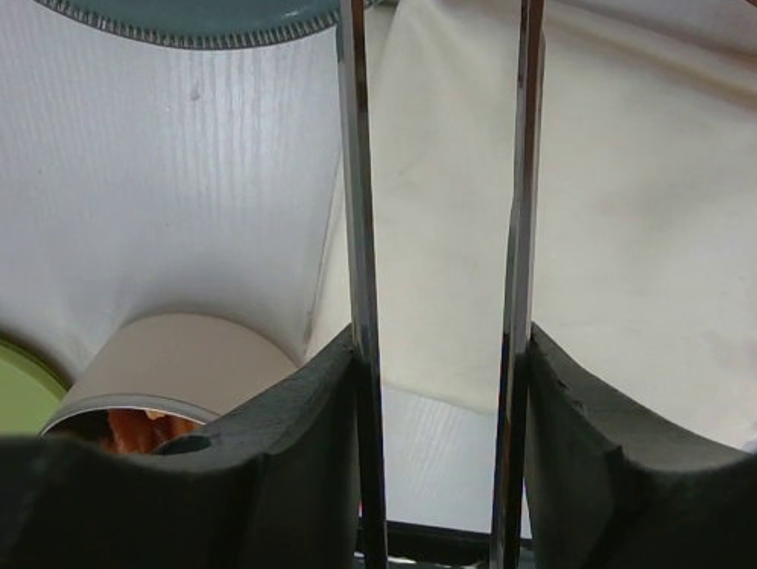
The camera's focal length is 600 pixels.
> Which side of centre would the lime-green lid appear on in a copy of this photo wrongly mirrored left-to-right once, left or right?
Right
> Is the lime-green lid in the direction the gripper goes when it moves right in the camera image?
No
